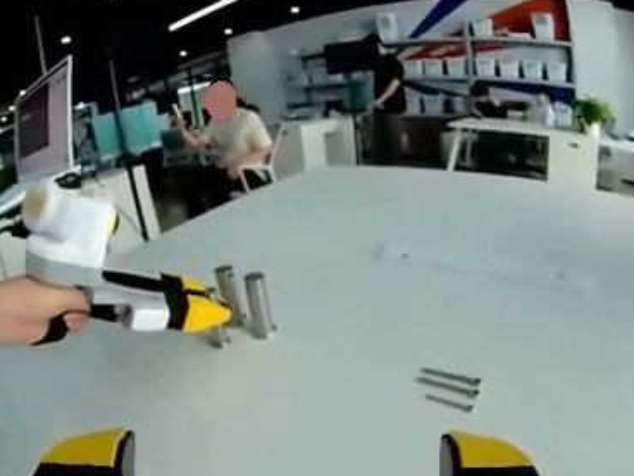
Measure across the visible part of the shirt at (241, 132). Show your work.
Actual size ≈ 37.7 cm
Edges: (214, 145), (262, 124)
Size in the image = √((262 - 214)² + (145 - 124)²) = 52 px
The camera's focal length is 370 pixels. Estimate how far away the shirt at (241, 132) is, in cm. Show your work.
Distance = focal length × actual size / size in the image = 370 × 37.7 / 52 = 268.3 cm
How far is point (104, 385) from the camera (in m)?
0.324
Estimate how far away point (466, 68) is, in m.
4.036
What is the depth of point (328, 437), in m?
0.242
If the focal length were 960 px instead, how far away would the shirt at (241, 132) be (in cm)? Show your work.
Distance = focal length × actual size / size in the image = 960 × 37.7 / 52 = 696.0 cm
